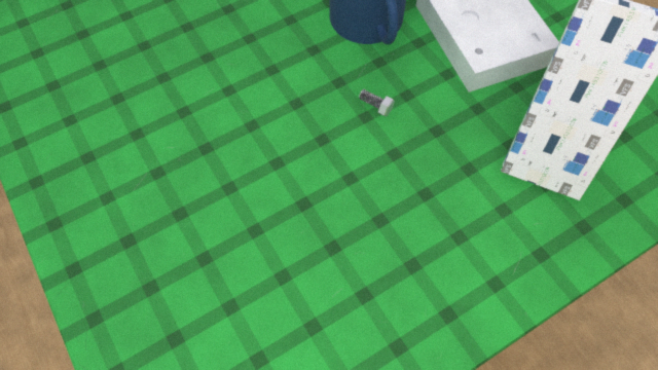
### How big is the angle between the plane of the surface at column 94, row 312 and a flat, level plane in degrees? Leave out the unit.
0

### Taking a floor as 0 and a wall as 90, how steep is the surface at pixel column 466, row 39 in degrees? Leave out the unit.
0

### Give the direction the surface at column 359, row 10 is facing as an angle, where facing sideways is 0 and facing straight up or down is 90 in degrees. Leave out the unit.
0

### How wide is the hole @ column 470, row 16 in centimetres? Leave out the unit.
2

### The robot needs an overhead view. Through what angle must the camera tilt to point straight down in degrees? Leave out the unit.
28

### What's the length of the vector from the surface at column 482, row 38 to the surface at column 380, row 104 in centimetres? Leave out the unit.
13

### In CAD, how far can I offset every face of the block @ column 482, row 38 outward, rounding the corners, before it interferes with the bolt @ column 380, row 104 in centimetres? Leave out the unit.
8

